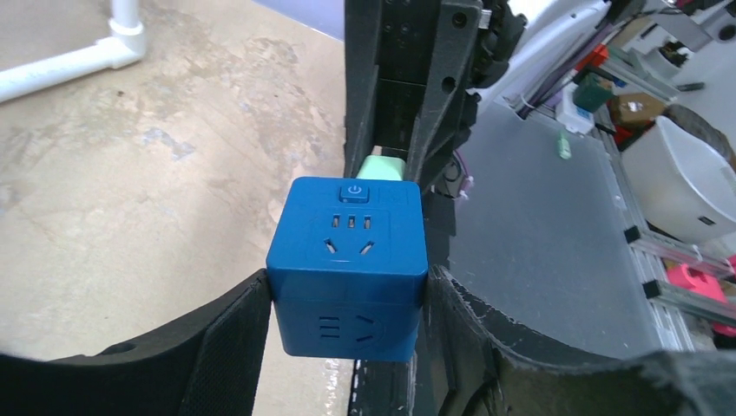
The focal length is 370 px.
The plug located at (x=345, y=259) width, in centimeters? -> approx. 5.6 centimeters
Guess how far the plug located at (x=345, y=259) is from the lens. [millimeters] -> approx. 132 millimeters
